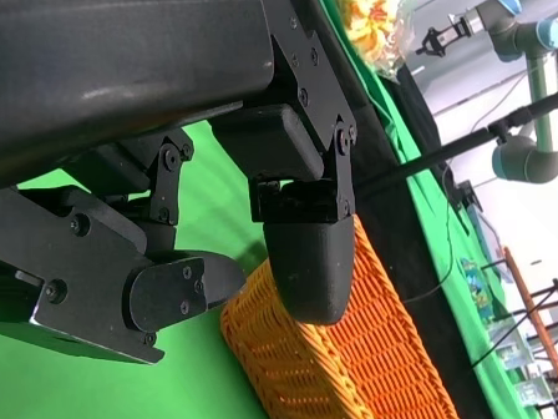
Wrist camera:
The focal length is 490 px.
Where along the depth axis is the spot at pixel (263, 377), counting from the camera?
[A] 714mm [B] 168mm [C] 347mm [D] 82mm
C
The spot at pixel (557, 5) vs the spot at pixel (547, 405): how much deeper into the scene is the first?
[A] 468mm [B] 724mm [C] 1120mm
A
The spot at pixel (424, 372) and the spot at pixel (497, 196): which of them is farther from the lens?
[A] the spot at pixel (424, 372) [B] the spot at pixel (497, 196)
B
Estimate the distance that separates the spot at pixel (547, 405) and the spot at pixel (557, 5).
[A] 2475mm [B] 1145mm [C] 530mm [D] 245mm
B
